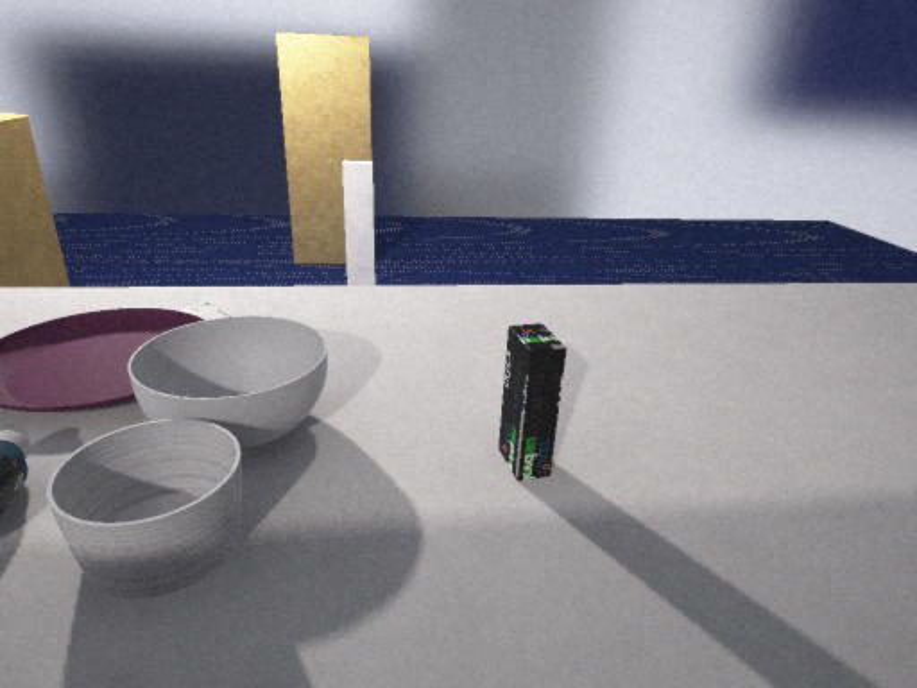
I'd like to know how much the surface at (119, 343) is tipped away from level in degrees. 0
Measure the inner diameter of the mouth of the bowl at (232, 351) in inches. 6
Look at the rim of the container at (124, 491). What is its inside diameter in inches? 4
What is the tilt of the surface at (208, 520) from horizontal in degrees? 85
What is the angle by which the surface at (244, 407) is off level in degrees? 87
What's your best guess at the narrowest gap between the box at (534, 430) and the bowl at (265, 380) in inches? 6
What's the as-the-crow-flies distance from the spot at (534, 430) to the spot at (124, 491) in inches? 12
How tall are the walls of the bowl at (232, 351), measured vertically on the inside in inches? 3
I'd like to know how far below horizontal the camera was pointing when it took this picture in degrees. 25
